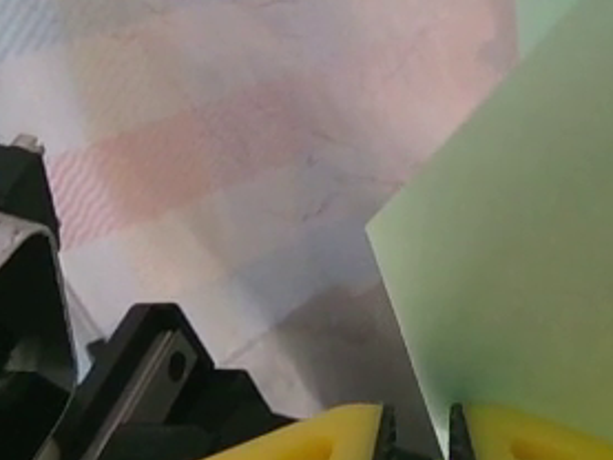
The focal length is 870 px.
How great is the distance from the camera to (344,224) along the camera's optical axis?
0.170 metres

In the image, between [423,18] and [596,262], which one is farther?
[423,18]

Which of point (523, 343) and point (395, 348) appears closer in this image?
point (523, 343)

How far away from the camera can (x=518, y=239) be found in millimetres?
89

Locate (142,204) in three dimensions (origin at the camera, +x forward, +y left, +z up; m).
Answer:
(0.311, 0.056, 0.010)

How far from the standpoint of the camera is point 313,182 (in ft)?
0.574

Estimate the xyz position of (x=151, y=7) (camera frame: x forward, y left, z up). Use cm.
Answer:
(22.2, 3.9, 5.7)

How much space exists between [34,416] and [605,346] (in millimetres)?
91

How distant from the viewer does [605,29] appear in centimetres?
7.5

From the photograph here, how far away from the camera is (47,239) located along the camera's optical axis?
0.123 metres

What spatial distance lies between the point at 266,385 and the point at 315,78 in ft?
0.424

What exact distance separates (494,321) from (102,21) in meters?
0.202

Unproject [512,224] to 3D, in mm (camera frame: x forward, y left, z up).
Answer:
(89, -21, 1)

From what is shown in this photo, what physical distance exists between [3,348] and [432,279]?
0.059 meters

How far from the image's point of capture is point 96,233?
0.413m

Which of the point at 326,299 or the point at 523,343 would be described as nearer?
the point at 523,343

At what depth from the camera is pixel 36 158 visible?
131 mm

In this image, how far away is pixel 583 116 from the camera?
0.079m

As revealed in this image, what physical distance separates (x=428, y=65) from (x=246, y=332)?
15.1 centimetres

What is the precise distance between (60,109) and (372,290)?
0.244 meters

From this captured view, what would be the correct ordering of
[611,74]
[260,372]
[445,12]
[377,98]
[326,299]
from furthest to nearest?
[260,372]
[326,299]
[377,98]
[445,12]
[611,74]

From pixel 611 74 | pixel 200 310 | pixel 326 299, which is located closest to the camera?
pixel 611 74

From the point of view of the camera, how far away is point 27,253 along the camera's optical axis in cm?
11.9
